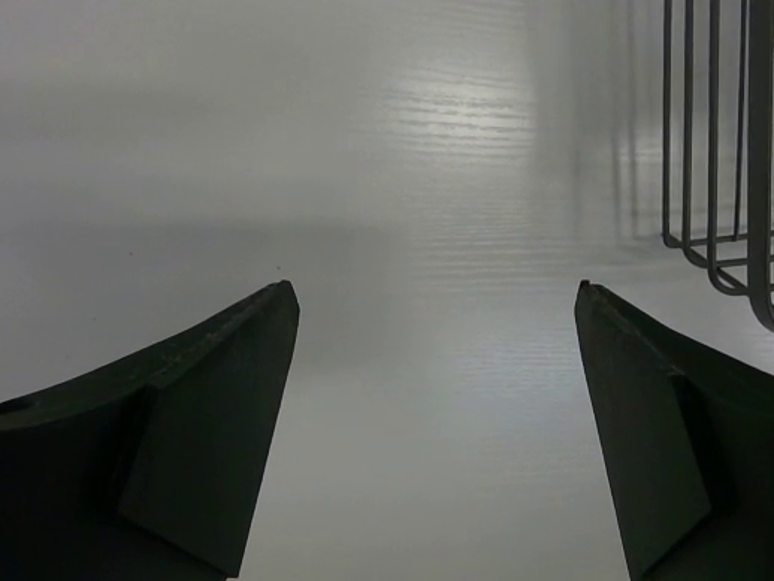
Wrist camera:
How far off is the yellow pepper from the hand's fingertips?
not visible

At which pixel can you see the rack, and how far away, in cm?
(x=753, y=88), 19.3 cm

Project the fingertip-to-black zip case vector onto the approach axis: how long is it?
no black zip case in this image

